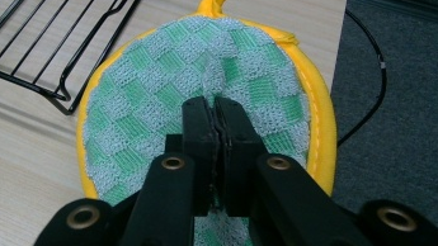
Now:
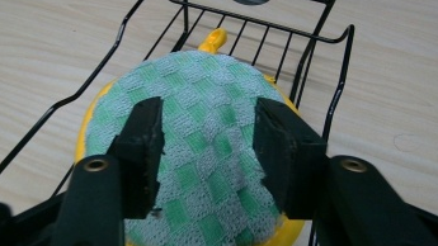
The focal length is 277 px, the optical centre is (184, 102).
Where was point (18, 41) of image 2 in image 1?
out of view
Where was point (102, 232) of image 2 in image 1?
on the gripper
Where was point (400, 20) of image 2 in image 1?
out of view
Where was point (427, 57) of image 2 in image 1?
out of view
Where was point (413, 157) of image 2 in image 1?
[230, 14]
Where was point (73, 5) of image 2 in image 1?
out of view
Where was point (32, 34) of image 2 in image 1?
out of view
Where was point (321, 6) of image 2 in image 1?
out of view
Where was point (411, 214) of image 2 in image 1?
on the gripper
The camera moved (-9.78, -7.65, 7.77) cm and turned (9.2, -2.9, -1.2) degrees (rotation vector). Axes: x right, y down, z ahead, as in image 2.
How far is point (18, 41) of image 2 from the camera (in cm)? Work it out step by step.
Same point in image 1: out of view, so can't triangulate
Estimated depth ≈ 26.5 cm
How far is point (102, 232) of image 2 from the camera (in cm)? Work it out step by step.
Same point in image 1: it moves with the camera, so can't triangulate
Estimated depth ≈ 4.8 cm
